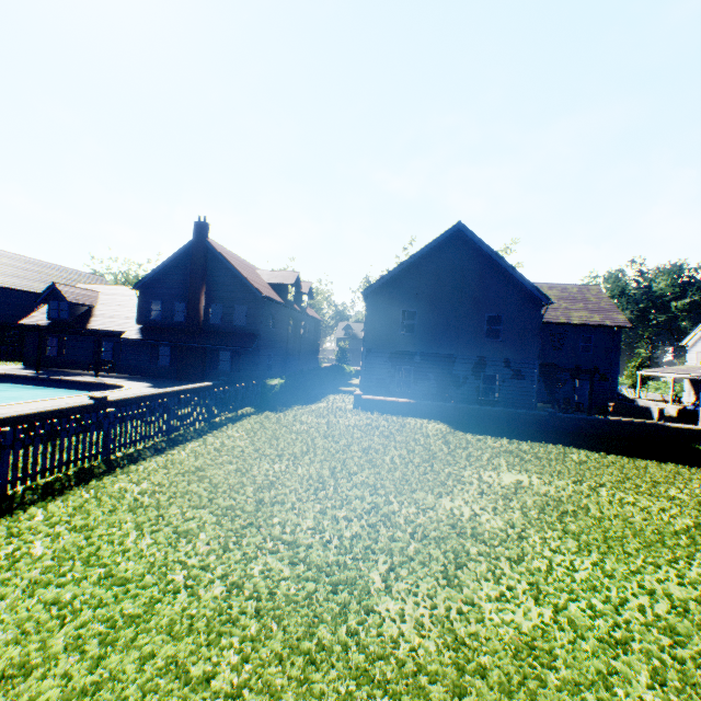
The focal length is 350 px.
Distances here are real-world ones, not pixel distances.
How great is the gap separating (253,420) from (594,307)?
31054 millimetres

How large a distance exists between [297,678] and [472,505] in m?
5.61

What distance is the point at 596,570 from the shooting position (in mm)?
5770

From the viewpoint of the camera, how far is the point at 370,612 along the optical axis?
447 cm

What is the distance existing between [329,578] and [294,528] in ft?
4.85

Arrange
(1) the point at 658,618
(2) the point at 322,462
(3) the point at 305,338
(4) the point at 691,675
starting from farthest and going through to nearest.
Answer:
(3) the point at 305,338 > (2) the point at 322,462 > (1) the point at 658,618 > (4) the point at 691,675

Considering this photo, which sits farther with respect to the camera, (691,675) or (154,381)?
(154,381)

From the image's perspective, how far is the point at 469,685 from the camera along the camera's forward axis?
3564 mm

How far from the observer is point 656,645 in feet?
14.1

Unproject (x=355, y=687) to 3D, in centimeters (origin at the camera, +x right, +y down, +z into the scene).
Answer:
(5, 328, 341)

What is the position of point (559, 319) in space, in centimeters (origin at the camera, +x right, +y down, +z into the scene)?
(1769, -265, 2972)

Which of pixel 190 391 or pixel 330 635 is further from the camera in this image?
pixel 190 391

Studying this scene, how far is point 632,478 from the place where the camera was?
10.8 meters

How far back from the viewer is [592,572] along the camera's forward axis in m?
5.61

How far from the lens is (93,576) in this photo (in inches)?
182

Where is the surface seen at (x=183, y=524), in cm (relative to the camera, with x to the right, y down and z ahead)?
(-295, 306, 618)

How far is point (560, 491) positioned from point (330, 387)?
2200 centimetres

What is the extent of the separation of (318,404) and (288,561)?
601 inches

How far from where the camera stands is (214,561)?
5.20m

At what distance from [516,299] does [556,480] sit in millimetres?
13167

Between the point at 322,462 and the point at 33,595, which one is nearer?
the point at 33,595

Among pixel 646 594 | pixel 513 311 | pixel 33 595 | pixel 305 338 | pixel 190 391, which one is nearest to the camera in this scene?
pixel 33 595

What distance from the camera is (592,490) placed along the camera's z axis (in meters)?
9.43
